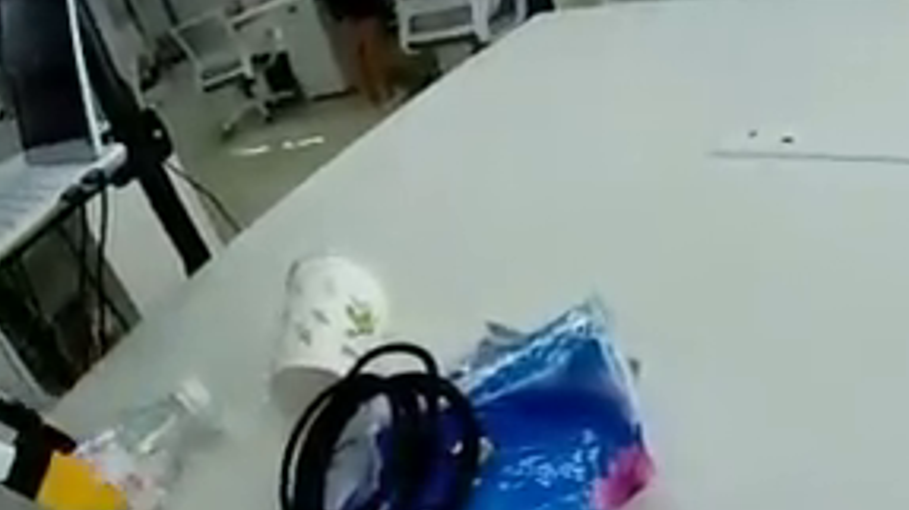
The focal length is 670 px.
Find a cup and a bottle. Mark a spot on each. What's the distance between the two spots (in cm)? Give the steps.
Cup: at (334, 324), depth: about 36.3 cm
Bottle: at (150, 445), depth: about 34.6 cm
Difference in the image plane: about 13.0 cm
Depth difference = 36.3 - 34.6 = 1.7 cm
Total distance = sqrt(difference in the image plane^2 + depth difference^2) = sqrt(13.0^2 + 1.7^2) = 13.1 cm
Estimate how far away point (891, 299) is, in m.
0.325
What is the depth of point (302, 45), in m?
4.090
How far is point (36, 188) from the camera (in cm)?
54.9
